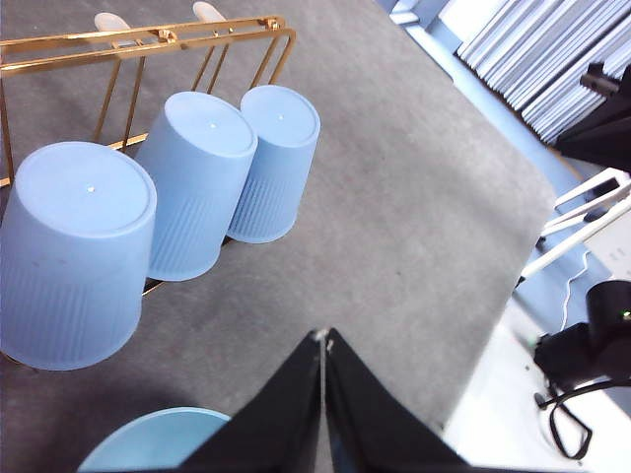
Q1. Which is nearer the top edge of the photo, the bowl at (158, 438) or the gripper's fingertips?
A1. The gripper's fingertips

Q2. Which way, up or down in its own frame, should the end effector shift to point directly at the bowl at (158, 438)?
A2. Down

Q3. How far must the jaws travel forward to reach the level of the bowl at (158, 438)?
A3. 10.1 cm

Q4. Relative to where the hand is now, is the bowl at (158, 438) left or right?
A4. Left

